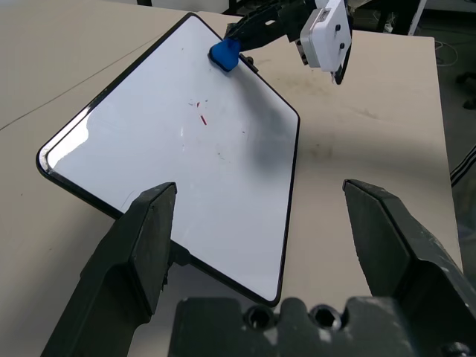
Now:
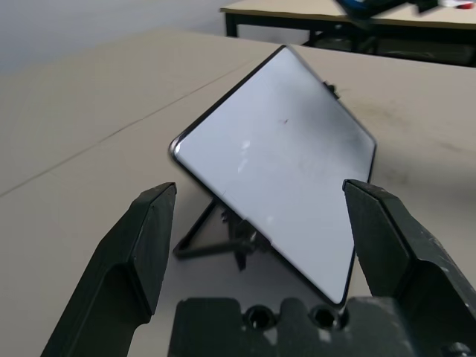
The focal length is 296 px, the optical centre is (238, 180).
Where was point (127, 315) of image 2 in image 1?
on the gripper
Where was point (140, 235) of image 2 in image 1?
on the gripper
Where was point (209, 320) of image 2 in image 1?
on the gripper
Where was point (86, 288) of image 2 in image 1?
on the gripper
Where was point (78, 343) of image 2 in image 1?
on the gripper
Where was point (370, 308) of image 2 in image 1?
on the gripper
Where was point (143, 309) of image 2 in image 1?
on the gripper
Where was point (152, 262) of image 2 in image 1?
on the gripper
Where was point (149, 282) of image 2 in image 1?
on the gripper
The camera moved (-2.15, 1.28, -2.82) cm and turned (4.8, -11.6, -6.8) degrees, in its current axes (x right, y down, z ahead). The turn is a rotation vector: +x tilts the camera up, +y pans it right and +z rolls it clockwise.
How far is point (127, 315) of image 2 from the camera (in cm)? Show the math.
Match in image 1: it moves with the camera, so can't triangulate
Estimated depth ≈ 8.0 cm
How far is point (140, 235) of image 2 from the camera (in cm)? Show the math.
Match in image 1: it moves with the camera, so can't triangulate
Estimated depth ≈ 8.5 cm
